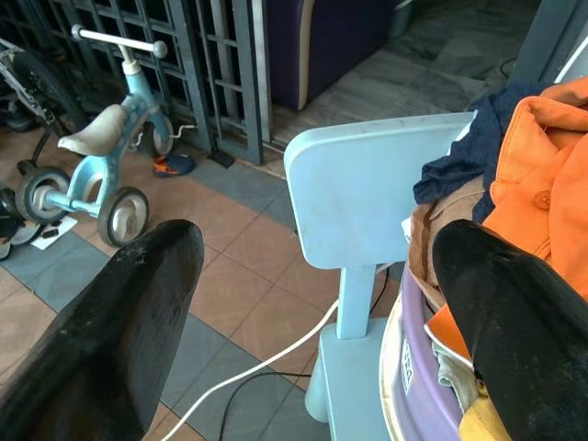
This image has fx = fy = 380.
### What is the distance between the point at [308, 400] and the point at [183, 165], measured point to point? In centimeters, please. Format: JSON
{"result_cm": 88.0}

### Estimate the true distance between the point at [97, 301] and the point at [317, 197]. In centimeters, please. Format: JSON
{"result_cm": 34.6}

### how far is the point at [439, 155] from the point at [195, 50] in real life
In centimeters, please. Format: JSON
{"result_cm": 95.8}

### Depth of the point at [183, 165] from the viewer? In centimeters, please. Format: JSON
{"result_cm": 131.5}

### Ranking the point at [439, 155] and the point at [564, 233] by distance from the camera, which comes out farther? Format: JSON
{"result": "point at [439, 155]"}

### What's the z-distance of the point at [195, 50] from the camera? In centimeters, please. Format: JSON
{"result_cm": 110.9}

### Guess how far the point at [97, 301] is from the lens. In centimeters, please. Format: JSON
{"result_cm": 6.2}

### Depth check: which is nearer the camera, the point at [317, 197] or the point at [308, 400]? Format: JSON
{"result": "point at [317, 197]"}

